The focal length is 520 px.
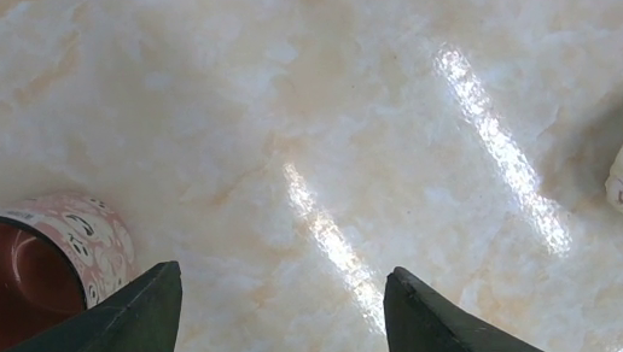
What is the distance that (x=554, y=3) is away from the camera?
0.363 meters

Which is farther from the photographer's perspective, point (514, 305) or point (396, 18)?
point (514, 305)

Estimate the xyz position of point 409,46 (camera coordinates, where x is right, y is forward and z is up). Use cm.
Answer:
(6.3, 35.2, 8.4)

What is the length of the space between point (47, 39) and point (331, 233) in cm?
22.0

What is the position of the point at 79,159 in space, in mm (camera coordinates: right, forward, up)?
(-150, 329, 11)

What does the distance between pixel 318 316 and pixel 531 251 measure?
15.7 cm

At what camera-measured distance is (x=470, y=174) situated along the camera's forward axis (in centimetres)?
36.3

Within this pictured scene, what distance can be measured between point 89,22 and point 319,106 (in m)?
0.154

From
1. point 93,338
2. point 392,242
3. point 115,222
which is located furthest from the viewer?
point 392,242

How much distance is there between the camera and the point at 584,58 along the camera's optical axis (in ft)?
1.207

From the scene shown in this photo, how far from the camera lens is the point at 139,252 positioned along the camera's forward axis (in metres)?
0.337

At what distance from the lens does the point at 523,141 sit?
36.6 centimetres

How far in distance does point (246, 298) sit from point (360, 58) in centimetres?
17.6

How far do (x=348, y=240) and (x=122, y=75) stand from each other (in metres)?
0.183

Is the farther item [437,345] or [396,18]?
[396,18]

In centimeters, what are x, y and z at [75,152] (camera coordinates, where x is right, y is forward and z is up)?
(-15.2, 32.8, 1.5)

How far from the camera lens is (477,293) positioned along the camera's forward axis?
1.212 feet

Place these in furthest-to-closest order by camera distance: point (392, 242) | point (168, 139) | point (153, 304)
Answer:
1. point (392, 242)
2. point (168, 139)
3. point (153, 304)

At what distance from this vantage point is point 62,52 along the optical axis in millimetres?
323

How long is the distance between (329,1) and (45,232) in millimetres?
223

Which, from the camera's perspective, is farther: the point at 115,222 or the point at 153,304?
the point at 115,222

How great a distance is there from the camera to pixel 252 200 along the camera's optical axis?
0.345 m

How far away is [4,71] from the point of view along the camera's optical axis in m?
0.319
